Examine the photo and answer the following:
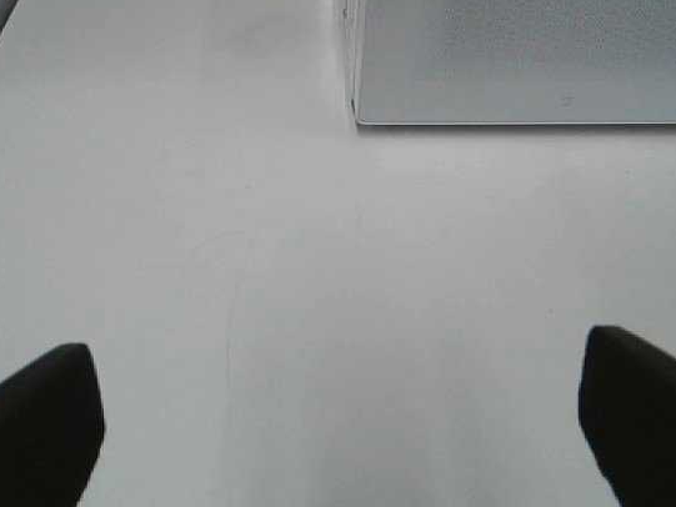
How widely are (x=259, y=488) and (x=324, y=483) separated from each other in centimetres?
3.4

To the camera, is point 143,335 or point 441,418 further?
point 143,335

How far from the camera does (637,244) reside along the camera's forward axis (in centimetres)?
44.9

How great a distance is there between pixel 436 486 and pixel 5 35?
594mm

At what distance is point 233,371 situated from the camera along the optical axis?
14.86 inches

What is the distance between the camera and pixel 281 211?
46.7 centimetres

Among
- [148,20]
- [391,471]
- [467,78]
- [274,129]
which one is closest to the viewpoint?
[391,471]

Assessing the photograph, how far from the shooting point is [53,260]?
0.433 metres

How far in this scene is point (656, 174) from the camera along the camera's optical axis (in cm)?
49.8

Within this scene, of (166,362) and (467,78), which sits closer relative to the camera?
(166,362)

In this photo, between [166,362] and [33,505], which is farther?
[166,362]

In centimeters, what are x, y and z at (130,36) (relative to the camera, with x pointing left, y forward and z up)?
(21.0, 62.8, 22.0)

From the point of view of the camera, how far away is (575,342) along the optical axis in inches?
15.44

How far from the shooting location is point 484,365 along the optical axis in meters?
0.383

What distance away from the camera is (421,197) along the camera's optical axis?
477 millimetres

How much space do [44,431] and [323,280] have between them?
32.6 centimetres

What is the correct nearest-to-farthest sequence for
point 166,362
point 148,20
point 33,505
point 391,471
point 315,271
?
point 33,505, point 391,471, point 166,362, point 315,271, point 148,20

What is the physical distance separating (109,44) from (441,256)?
408mm

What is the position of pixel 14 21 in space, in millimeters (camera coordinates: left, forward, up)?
(335, 643, 240)

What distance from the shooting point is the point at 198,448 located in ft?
1.133

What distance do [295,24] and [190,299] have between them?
0.363m

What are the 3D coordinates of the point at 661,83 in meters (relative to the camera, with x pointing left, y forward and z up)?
(-0.260, 0.496, 0.137)

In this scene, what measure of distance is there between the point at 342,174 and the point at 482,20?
0.155m
